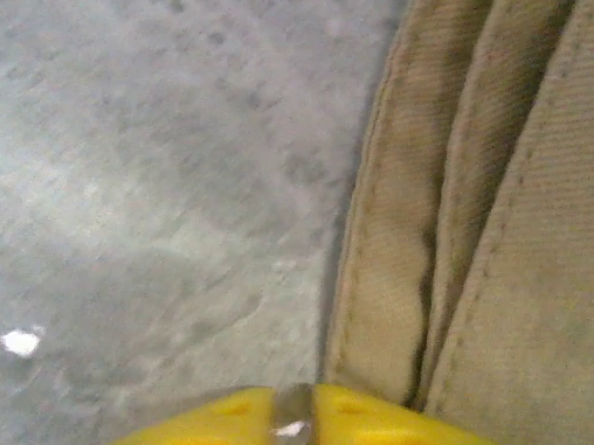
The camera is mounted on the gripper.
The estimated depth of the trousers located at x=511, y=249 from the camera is ninety-three millimetres.
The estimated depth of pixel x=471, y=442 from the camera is sixty-five millimetres.
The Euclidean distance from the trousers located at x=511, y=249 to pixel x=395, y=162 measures twenty-nine millimetres.
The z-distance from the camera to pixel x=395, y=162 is ninety millimetres.
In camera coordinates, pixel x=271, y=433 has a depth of eighty-nine millimetres.
